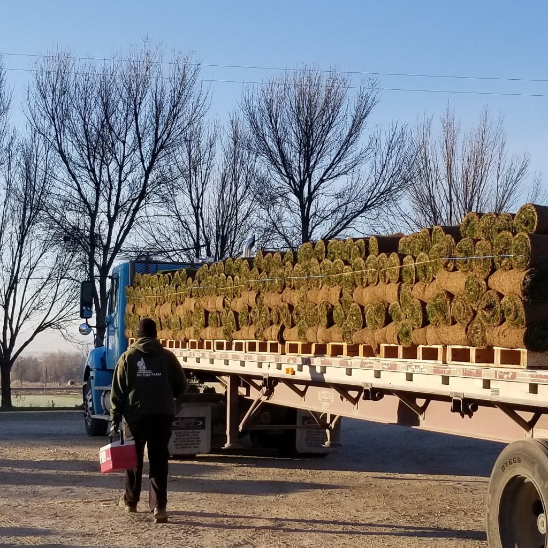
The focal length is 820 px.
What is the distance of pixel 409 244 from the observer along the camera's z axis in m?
6.42

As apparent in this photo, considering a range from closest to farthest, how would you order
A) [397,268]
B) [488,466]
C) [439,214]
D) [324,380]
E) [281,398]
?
1. [397,268]
2. [324,380]
3. [281,398]
4. [488,466]
5. [439,214]

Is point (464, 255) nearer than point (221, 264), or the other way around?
point (464, 255)

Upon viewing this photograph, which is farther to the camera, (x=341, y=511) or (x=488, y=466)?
(x=488, y=466)

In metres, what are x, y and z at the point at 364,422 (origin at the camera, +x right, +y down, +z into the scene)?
(2.03, 3.34, 18.56)

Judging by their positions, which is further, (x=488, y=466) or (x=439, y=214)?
(x=439, y=214)

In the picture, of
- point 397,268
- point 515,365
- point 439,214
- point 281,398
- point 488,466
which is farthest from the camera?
point 439,214

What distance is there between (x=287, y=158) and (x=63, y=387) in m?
33.2

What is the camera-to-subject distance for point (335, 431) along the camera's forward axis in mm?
10938

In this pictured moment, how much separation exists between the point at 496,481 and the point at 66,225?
20851mm

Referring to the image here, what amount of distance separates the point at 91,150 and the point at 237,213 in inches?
194

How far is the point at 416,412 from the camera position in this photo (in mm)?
6758

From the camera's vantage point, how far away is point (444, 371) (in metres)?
5.88

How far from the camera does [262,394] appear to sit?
973 cm

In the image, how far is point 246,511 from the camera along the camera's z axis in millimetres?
8047

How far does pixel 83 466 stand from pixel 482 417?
6.73m

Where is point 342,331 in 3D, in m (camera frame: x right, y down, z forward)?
(0.60, 0.51, 7.25)

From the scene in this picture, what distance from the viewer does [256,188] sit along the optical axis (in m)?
25.3

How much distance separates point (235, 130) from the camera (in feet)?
83.7

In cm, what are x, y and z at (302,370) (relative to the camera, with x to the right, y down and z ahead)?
(27, 95, 807)

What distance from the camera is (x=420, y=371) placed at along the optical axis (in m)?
6.16

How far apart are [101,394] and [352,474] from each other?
208 inches

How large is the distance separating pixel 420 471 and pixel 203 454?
3.20 metres
